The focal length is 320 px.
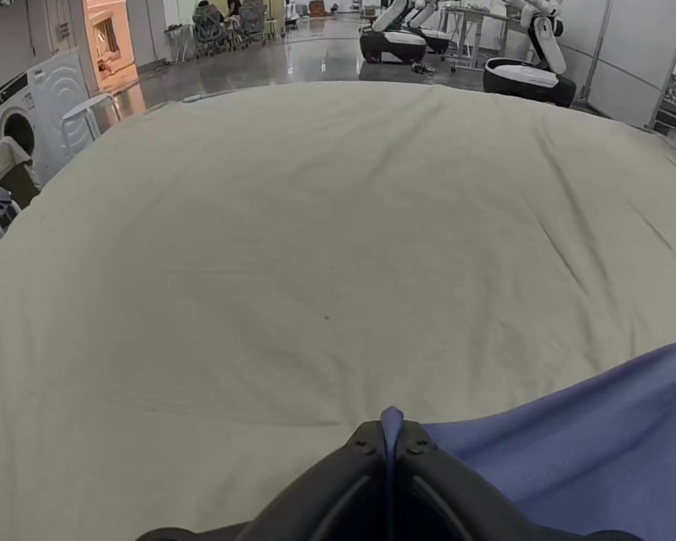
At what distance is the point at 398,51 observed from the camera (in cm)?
294.1

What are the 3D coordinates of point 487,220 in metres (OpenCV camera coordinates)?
(0.144, -0.050, 0.285)

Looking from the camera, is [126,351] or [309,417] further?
[126,351]

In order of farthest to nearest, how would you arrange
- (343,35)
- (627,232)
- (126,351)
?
(343,35) > (627,232) > (126,351)

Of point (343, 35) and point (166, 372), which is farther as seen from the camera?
point (343, 35)

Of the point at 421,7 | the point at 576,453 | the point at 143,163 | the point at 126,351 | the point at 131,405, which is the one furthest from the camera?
the point at 421,7

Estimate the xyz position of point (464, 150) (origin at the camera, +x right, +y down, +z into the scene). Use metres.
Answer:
(0.171, -0.170, 0.402)

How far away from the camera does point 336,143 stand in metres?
0.425

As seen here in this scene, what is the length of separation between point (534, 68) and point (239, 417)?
276.7cm

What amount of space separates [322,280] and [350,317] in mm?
42

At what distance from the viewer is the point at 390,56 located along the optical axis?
9.942ft

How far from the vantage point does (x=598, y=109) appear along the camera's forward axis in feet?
7.259

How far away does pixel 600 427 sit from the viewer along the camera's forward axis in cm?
11.9

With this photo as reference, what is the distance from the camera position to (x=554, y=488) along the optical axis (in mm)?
111

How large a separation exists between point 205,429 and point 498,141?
511 millimetres

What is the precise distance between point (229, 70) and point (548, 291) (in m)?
4.824

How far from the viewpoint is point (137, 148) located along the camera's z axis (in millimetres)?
519

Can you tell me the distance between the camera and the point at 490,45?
399.0cm

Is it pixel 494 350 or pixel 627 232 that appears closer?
pixel 494 350

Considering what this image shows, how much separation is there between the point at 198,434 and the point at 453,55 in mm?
5070

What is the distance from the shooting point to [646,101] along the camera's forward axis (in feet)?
5.085

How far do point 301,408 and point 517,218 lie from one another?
0.268 metres

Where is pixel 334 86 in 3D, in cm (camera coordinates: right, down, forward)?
(-2.2, -42.6, 67.1)
